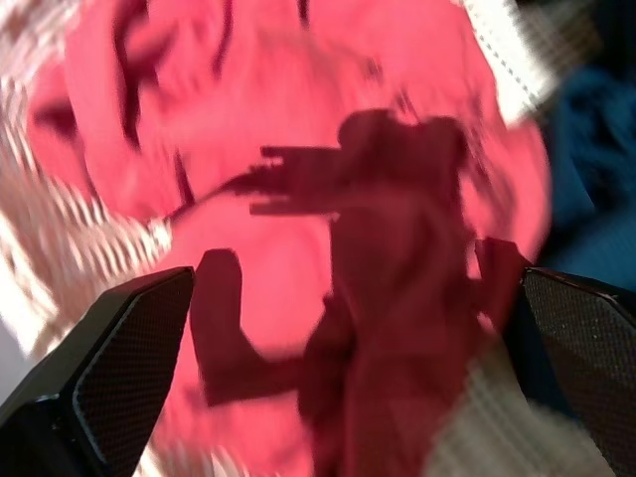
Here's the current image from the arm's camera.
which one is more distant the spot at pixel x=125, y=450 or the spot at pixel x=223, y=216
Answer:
the spot at pixel x=223, y=216
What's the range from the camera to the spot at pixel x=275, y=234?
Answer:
6.0 inches
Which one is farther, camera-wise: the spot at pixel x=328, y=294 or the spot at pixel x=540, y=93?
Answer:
the spot at pixel x=540, y=93
